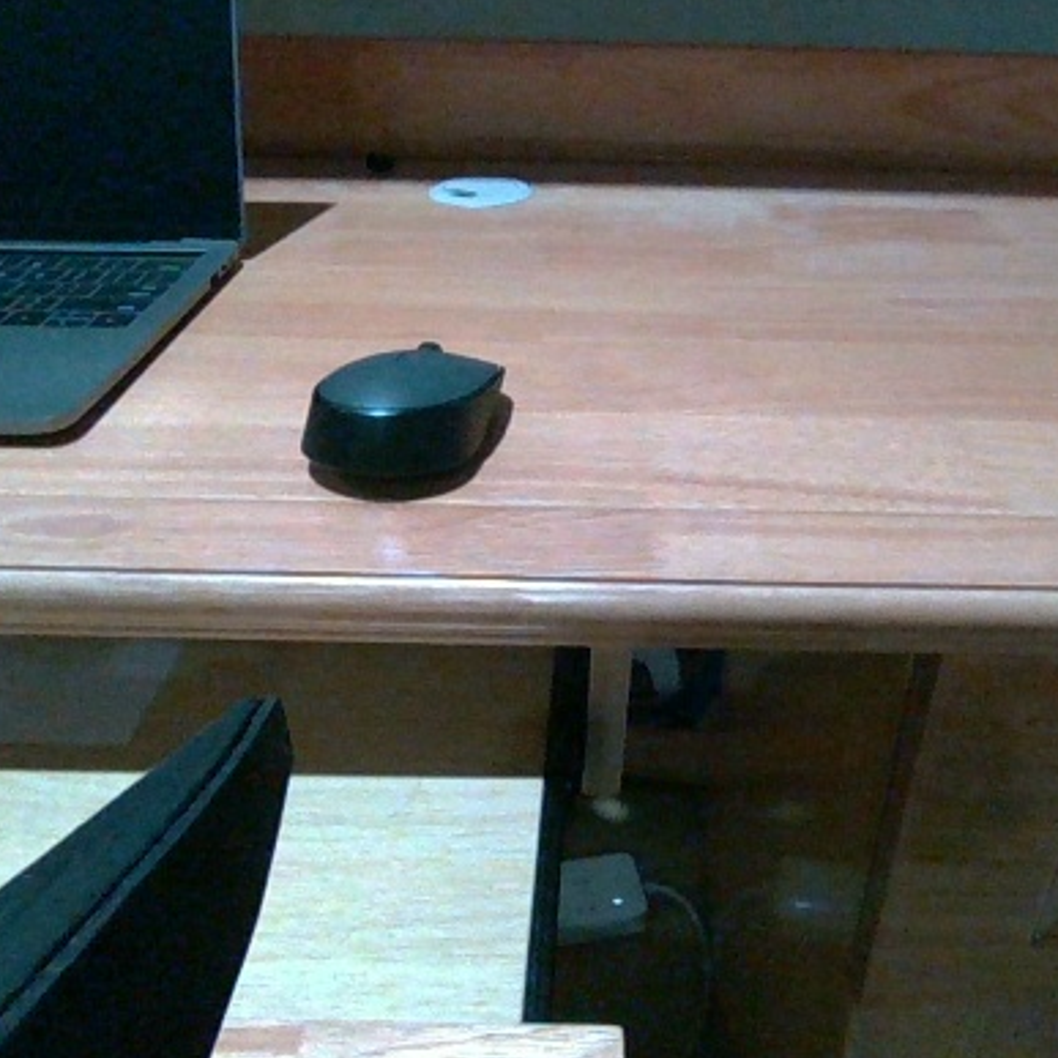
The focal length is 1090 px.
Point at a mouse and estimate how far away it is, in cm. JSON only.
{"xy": [400, 416], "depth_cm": 34.9}
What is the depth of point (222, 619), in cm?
31.8
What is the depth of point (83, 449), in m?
0.38
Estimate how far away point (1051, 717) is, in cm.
35.4
